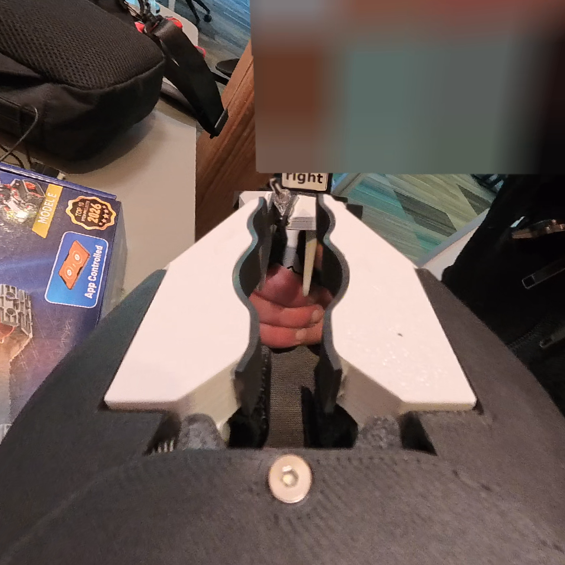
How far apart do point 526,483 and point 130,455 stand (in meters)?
0.061

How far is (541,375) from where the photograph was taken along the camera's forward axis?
21.4 cm

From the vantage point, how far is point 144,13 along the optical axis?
35.5 centimetres

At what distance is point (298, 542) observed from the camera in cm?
4.8

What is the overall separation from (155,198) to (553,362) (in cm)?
35.5

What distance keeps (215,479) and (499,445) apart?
0.045 metres

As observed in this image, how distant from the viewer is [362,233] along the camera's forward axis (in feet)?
0.350

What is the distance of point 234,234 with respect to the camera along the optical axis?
108 mm

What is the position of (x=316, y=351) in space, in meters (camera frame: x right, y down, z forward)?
(0.030, 0.054, 0.312)

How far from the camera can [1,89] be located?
0.837 ft

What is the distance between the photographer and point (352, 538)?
0.048 meters

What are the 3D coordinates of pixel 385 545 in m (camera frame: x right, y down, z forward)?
(0.013, 0.031, 0.048)

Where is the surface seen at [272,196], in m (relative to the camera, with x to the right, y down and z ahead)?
(-0.005, -0.043, 0.162)

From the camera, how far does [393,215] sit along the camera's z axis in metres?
3.042

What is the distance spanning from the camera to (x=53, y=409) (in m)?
0.067

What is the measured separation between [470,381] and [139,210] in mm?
338
